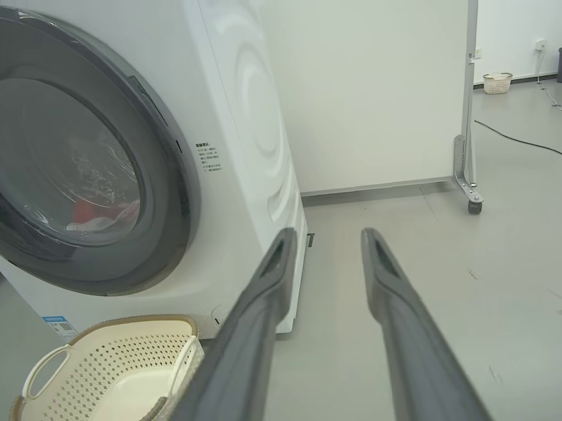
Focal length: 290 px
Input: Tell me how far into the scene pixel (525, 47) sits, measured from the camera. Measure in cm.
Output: 246.8 centimetres.
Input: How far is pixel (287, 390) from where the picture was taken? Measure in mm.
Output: 575 millimetres.
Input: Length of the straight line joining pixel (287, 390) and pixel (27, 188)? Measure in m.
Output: 0.648 metres.
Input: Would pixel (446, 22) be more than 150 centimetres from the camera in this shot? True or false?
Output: False.
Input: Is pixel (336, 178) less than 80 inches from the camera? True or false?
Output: True.
